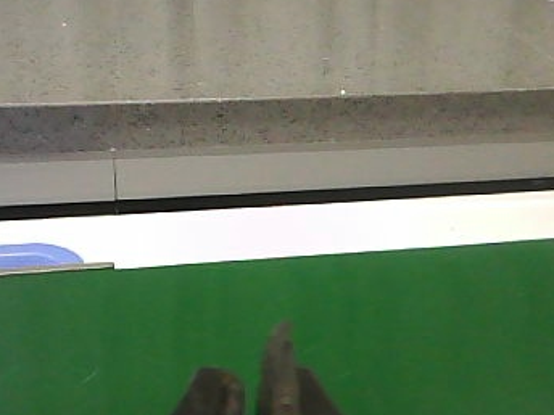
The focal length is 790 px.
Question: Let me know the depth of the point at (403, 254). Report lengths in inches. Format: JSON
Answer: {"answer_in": 18.1}

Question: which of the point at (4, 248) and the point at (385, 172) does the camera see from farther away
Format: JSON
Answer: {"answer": "point at (385, 172)"}

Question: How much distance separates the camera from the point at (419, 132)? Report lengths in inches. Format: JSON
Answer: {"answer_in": 25.1}

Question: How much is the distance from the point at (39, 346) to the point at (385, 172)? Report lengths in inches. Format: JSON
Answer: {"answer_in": 14.0}

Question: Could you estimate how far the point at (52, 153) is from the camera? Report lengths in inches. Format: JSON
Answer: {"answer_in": 23.2}

